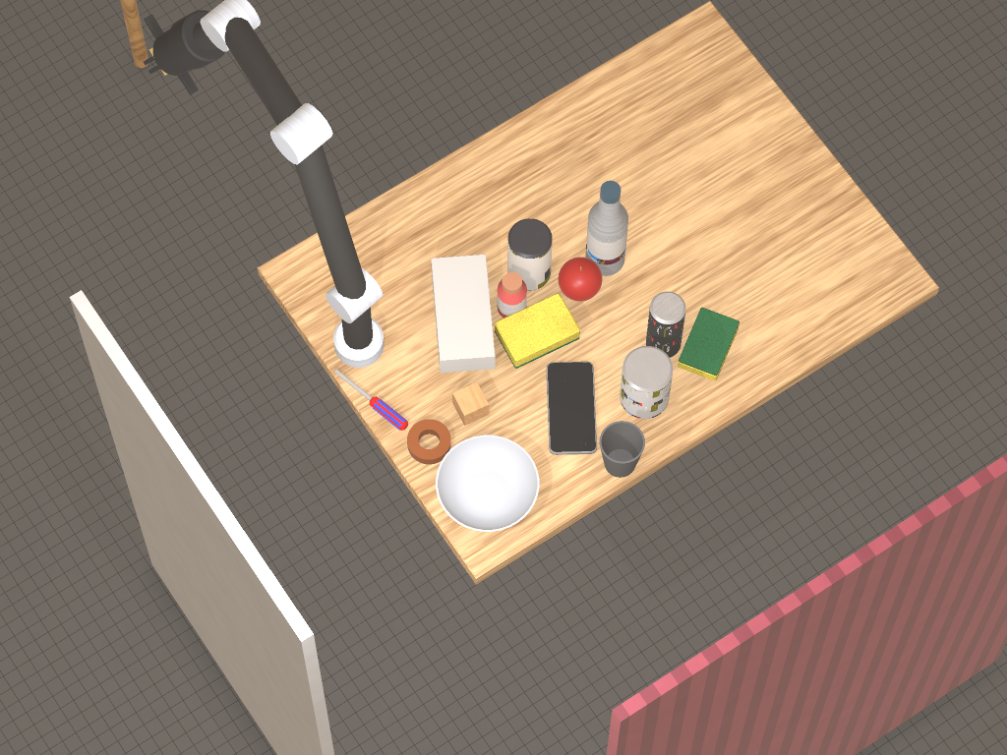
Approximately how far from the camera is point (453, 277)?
4.504 metres

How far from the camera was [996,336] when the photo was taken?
18.129ft

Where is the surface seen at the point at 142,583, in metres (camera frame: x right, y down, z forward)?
(-0.642, 0.366, 5.331)

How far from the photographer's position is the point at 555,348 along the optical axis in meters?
4.502

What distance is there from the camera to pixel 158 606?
5.314 metres

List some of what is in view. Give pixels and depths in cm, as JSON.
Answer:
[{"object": "screwdriver", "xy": [379, 405], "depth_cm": 445.5}, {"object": "bottle", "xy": [608, 230], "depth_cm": 442.4}]

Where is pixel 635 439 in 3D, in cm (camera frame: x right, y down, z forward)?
(19.4, 9.2, 439.8)

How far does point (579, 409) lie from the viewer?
4463mm

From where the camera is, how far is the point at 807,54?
5.758 meters

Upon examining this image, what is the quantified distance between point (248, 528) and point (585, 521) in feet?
1.983

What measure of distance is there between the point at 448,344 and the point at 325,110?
135.3 cm

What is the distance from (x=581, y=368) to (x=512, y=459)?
182 millimetres

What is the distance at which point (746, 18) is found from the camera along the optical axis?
18.994 feet

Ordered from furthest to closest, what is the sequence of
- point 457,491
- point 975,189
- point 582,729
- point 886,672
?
1. point 975,189
2. point 582,729
3. point 886,672
4. point 457,491

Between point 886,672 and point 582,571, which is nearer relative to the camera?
point 886,672

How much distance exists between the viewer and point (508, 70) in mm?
5743

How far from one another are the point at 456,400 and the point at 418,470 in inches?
4.63

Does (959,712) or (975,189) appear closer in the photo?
(959,712)
